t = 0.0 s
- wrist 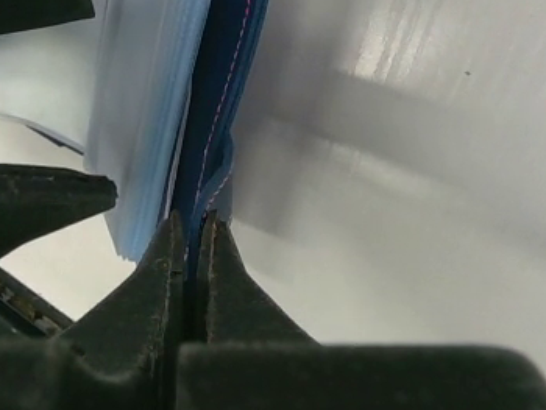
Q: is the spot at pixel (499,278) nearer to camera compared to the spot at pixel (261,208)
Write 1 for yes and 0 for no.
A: 1
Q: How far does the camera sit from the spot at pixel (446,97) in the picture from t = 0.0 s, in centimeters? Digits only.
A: 17.0
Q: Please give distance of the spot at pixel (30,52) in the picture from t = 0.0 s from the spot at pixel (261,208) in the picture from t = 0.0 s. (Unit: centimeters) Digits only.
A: 10.6
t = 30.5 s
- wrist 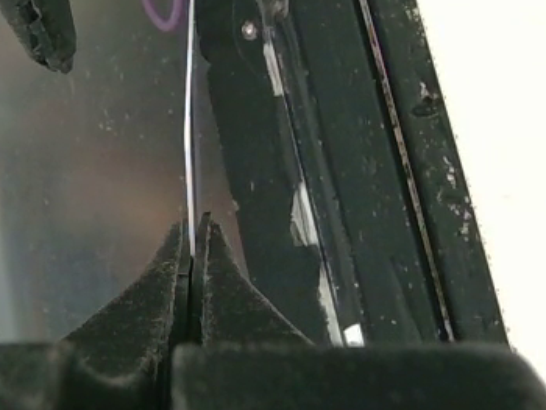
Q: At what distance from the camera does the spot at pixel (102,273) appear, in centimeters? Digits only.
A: 53.0
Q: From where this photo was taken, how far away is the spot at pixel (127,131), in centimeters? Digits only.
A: 49.2
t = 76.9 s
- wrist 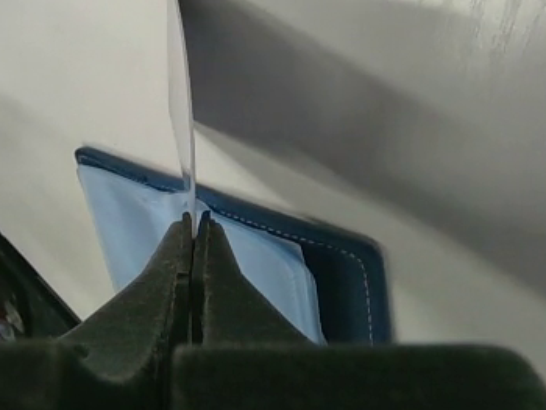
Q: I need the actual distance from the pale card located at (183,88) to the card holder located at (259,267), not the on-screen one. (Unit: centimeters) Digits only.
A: 5.9
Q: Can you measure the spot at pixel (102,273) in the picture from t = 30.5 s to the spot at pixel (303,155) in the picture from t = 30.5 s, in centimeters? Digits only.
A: 23.9
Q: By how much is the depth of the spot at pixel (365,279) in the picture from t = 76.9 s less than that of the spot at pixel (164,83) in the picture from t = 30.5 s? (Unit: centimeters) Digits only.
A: 29.1
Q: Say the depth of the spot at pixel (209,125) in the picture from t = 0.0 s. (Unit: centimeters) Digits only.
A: 15.5
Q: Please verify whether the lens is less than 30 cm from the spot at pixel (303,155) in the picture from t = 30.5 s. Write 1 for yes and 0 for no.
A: 0
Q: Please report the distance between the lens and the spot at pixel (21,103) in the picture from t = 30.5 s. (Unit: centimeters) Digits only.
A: 59.4
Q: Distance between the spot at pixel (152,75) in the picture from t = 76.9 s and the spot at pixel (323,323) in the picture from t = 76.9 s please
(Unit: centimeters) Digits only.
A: 9.8
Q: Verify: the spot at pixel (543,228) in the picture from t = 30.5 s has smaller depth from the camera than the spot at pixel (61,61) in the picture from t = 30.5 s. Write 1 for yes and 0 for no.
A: 0
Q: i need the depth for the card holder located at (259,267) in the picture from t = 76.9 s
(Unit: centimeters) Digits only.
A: 19.0
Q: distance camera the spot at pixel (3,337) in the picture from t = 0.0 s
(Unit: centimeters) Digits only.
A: 33.0
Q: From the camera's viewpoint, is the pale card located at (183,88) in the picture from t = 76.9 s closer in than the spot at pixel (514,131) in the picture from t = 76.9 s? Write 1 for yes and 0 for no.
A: 0
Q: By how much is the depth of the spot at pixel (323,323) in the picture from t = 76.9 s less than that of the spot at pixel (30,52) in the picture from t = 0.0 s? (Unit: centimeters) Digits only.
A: 3.5
